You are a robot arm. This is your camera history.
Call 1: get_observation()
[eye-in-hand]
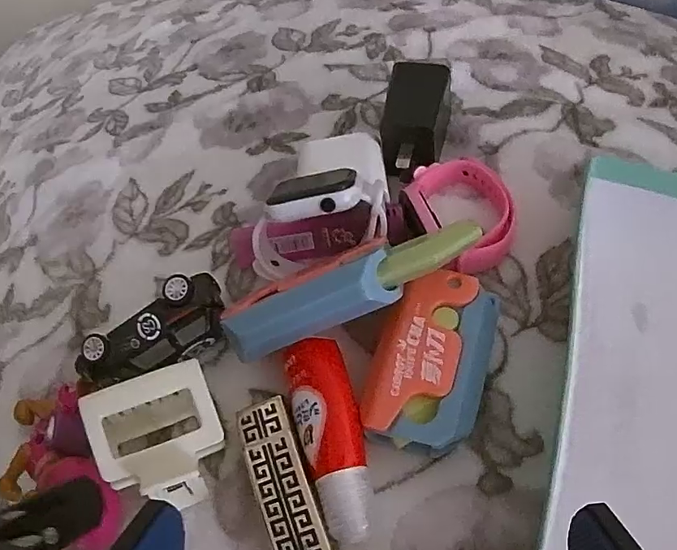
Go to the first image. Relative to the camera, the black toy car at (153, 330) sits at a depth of 197 millimeters.
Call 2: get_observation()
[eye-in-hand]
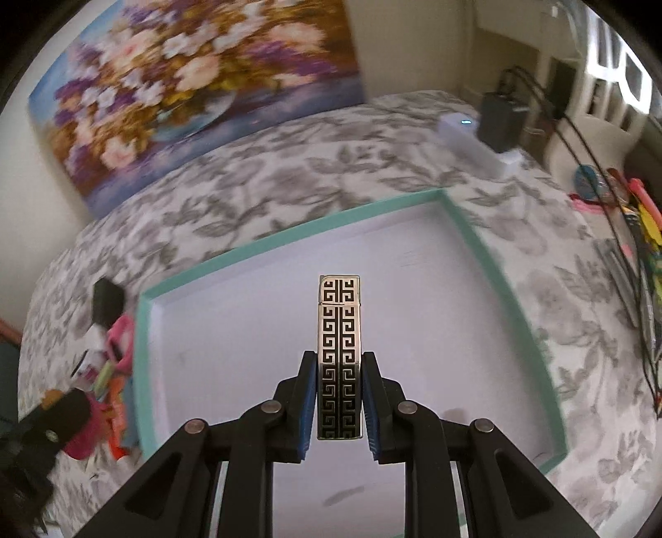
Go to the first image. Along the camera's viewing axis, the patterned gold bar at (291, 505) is 159 millimeters out.
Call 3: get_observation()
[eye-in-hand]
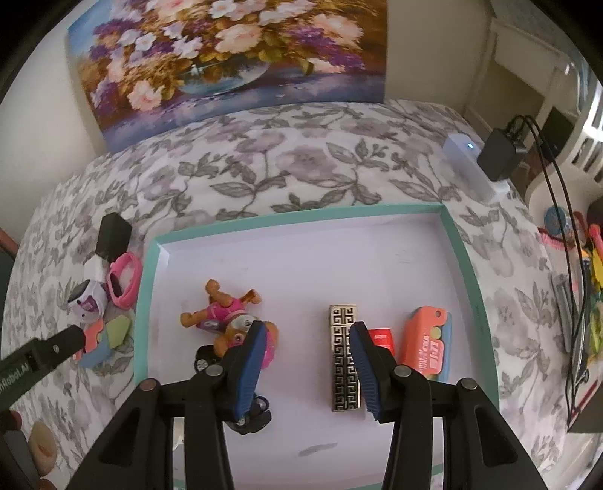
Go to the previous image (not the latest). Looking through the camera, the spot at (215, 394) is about 172 millimeters away.
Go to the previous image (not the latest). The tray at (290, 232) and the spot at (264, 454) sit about 166 millimeters from each other.
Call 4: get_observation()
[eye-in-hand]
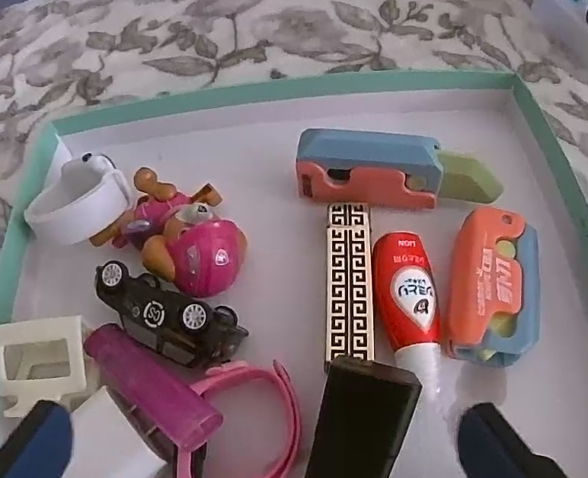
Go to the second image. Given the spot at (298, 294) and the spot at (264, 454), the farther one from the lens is the spot at (298, 294).
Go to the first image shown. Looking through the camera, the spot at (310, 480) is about 165 millimeters away.
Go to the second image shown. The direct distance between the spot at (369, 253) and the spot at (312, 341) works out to 85 millimeters.
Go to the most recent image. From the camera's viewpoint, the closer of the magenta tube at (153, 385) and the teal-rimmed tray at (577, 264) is the magenta tube.
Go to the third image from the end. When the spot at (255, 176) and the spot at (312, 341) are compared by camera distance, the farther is the spot at (255, 176).
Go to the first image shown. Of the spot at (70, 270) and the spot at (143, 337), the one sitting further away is the spot at (70, 270).
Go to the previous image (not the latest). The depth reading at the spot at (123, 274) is 214 millimeters.
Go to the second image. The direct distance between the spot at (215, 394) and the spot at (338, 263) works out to 145 millimeters.
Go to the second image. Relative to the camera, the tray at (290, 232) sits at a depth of 195 millimeters.
